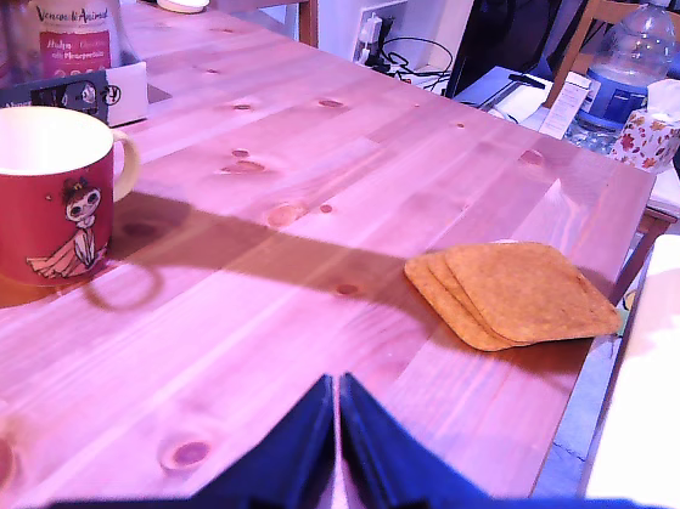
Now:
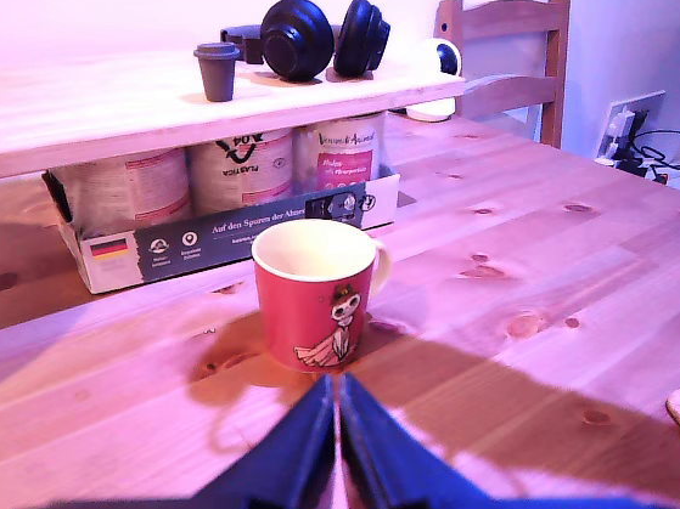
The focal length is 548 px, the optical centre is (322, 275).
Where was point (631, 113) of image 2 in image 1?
[379, 19]
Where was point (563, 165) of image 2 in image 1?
[318, 63]
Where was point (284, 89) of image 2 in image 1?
out of view
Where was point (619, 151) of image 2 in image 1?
[371, 57]
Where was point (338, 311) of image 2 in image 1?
[74, 210]
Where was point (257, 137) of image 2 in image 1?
out of view
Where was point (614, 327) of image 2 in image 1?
[362, 210]
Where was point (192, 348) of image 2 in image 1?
out of view
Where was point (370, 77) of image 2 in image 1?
out of view
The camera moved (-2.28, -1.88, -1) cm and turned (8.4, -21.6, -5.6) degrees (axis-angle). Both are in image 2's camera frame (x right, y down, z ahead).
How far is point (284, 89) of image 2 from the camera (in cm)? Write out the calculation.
Same point in image 1: out of view, so can't triangulate
Depth by eye: about 49.7 cm
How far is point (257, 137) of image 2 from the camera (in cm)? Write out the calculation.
Same point in image 1: out of view, so can't triangulate
Depth by eye: about 45.1 cm
